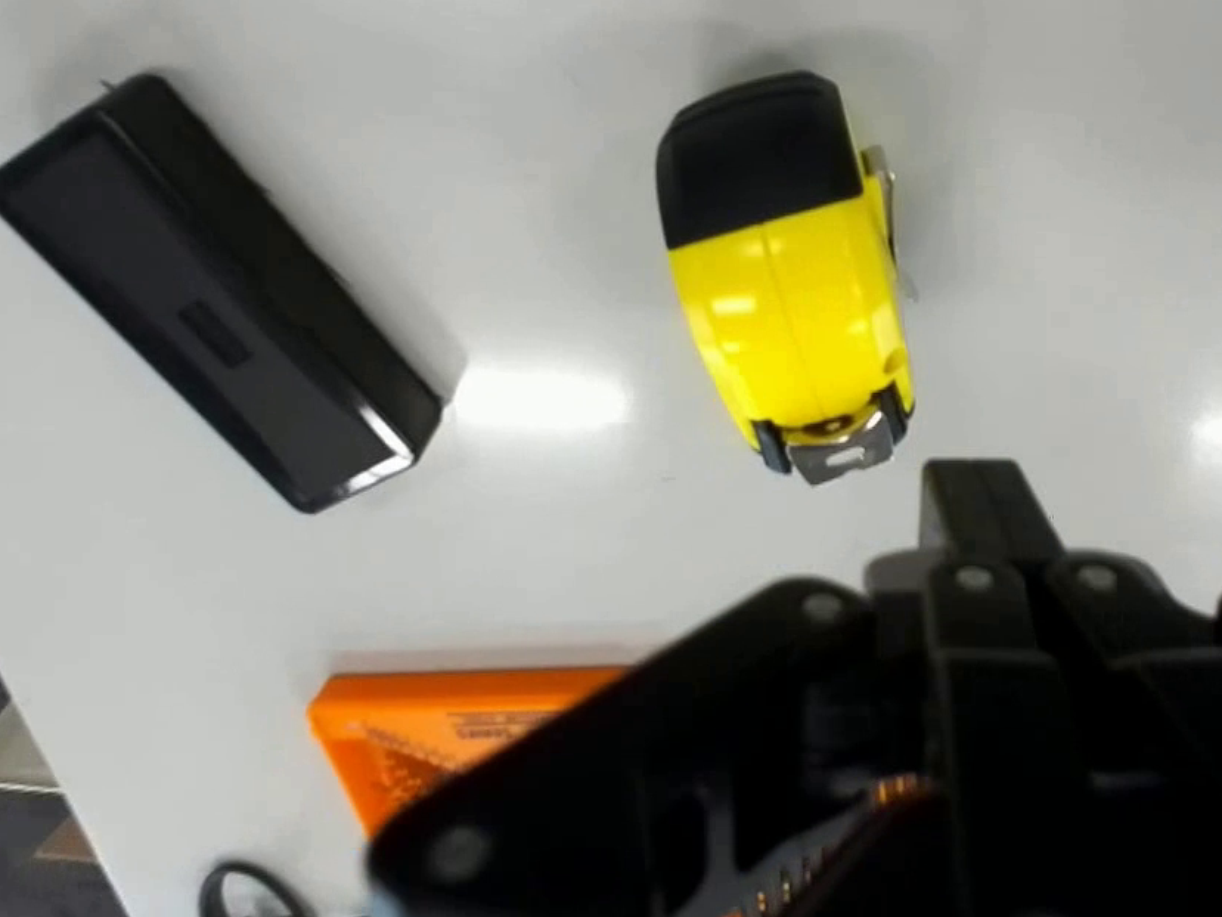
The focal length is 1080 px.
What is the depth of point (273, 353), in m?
0.293
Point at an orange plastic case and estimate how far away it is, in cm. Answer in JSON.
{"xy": [405, 725], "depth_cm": 39.9}
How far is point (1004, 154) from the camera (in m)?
0.285
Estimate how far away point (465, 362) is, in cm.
32.7
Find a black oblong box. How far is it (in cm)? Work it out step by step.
Position in the image: (130, 198)
Edges: (153, 365), (291, 228)
Span in the image = √((291 − 153)² + (365 − 228)²) = 194 px
True span ≈ 5.3 cm
Depth = focal length × true span ÷ span in the image = 1080 × 5.3 ÷ 194 = 29.5 cm
